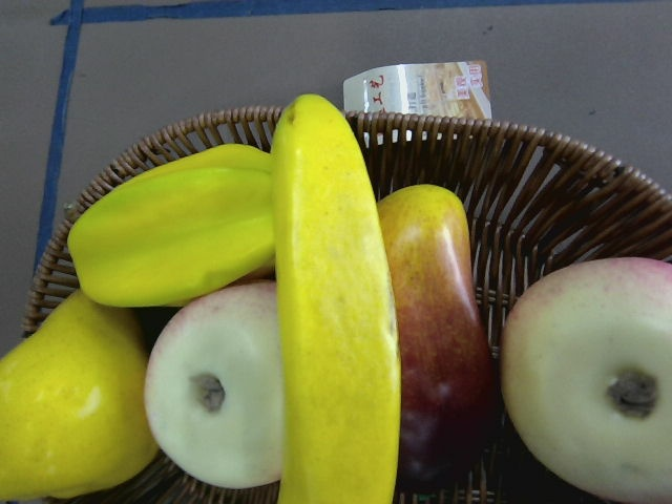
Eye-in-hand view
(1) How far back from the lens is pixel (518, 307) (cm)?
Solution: 17.5
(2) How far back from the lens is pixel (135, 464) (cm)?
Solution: 19.6
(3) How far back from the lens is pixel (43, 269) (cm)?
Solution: 23.4
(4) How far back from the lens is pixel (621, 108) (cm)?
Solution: 22.7
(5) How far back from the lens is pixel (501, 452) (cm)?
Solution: 20.2
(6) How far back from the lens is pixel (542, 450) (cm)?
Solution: 15.3
